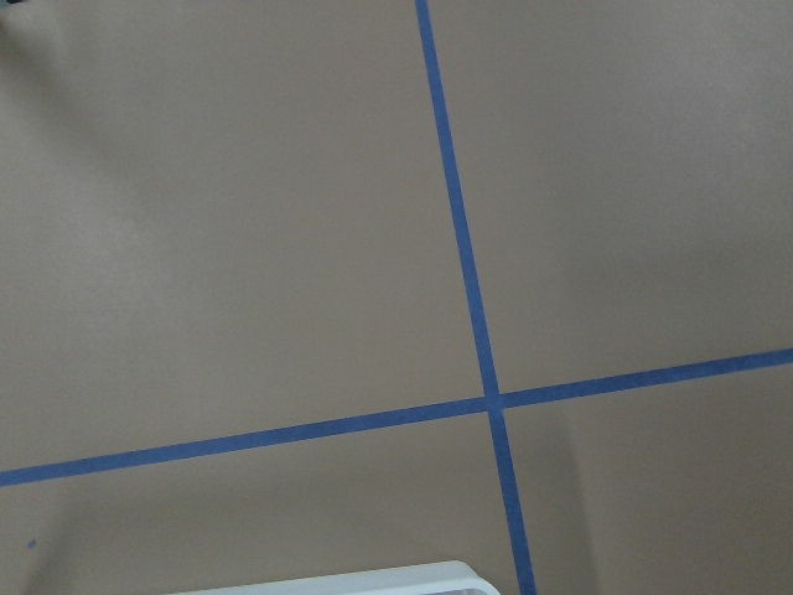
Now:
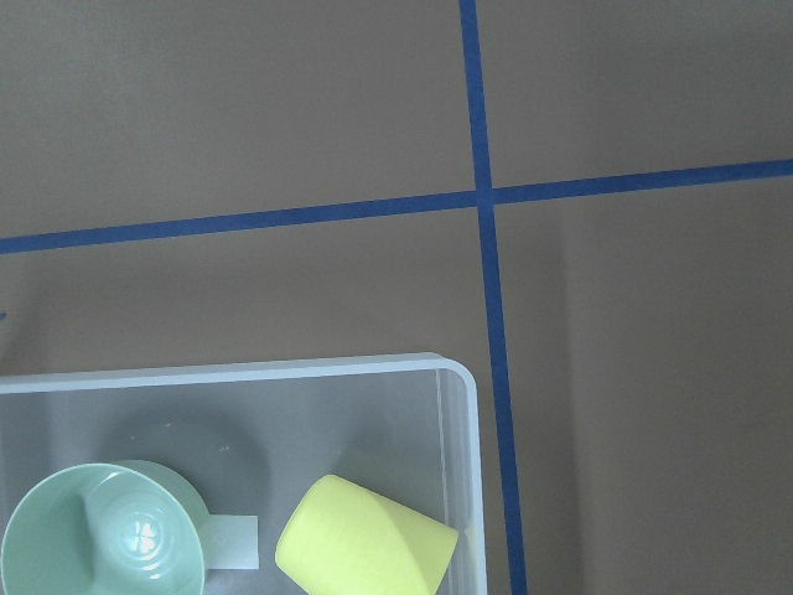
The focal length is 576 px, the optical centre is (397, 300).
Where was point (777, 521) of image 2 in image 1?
out of view
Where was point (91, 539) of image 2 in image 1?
out of view
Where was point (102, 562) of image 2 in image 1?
out of view
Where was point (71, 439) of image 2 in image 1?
out of view
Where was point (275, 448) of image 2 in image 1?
out of view
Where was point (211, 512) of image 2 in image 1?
out of view
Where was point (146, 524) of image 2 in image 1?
out of view
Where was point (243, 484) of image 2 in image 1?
out of view
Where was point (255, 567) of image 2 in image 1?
out of view
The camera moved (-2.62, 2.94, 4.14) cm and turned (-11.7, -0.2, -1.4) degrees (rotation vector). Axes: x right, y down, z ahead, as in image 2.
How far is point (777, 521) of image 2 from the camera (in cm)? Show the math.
Same point in image 1: out of view, so can't triangulate
Estimated depth ≈ 34.0 cm
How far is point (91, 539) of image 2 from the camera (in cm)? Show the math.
Same point in image 1: out of view, so can't triangulate
Estimated depth ≈ 36.4 cm
